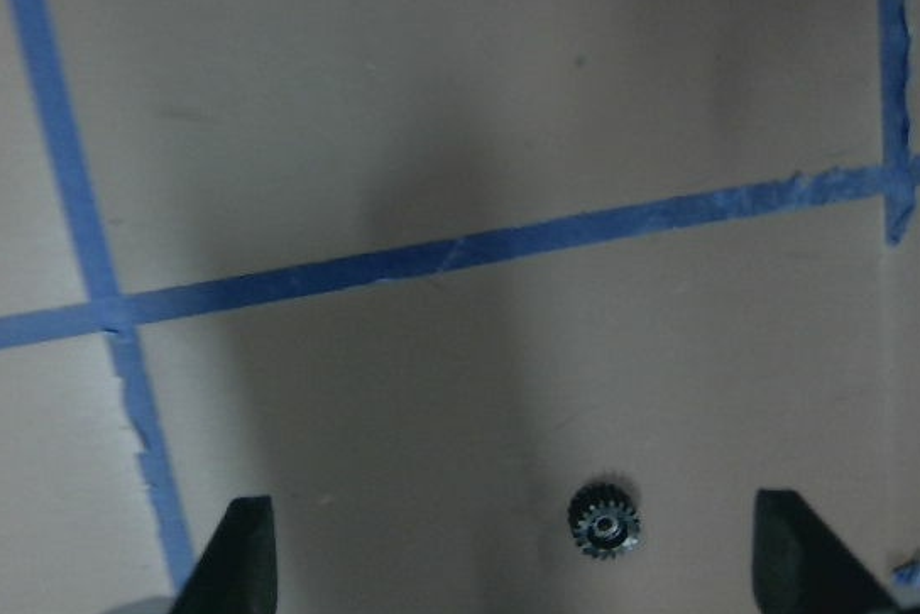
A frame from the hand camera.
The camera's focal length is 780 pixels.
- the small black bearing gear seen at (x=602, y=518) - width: 2.2 centimetres
